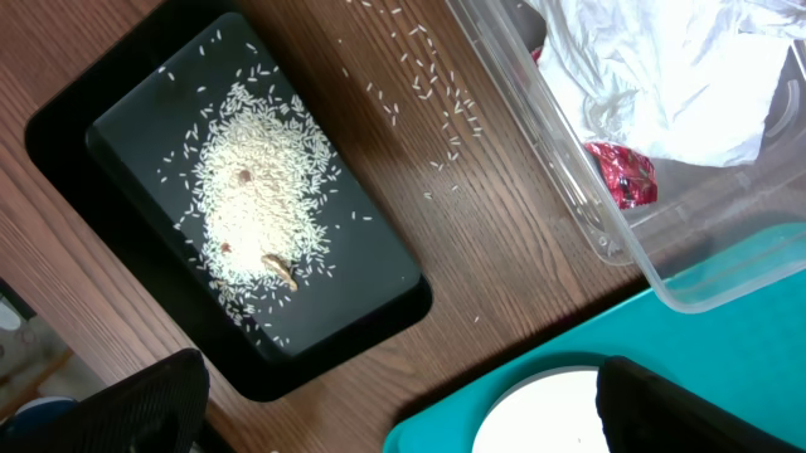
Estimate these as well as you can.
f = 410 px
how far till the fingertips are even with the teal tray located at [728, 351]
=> 0.193 meters
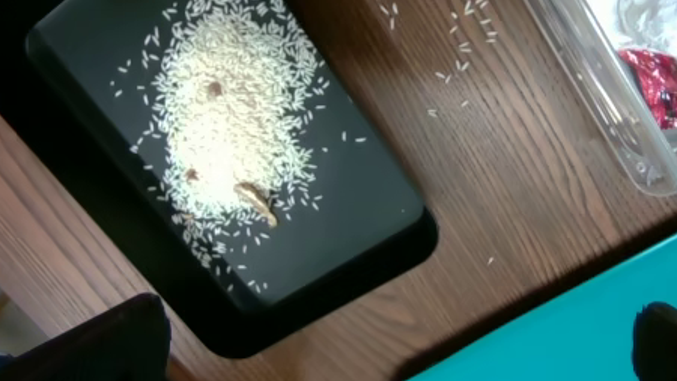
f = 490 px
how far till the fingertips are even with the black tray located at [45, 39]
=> 0.245 meters
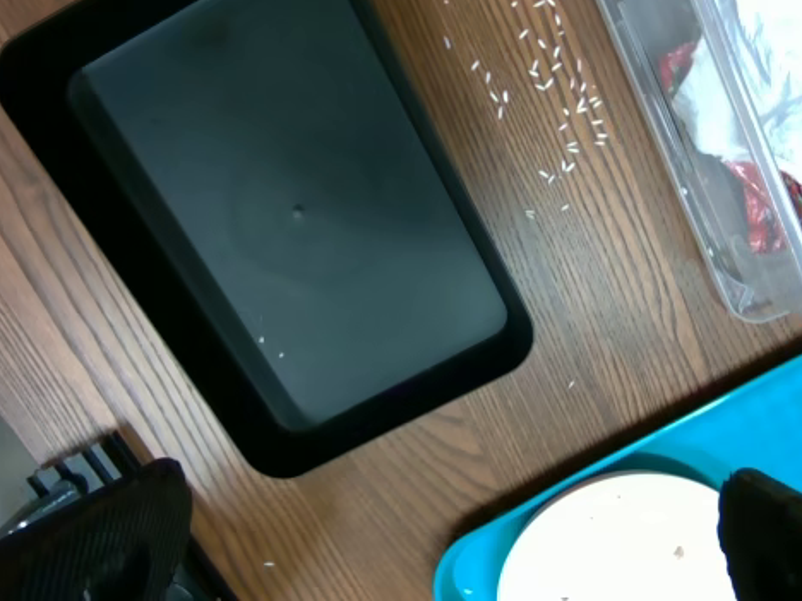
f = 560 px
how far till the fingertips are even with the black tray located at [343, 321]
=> 0.232 meters
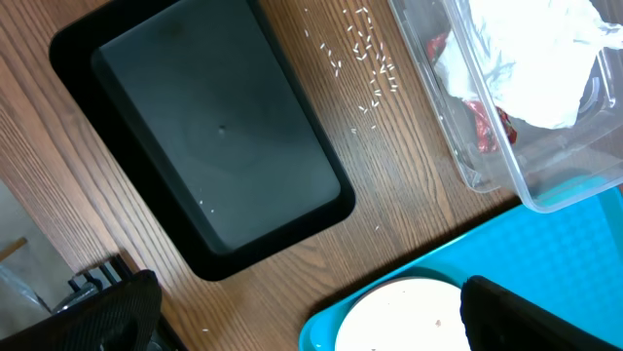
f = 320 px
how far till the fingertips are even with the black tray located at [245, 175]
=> 0.236 meters
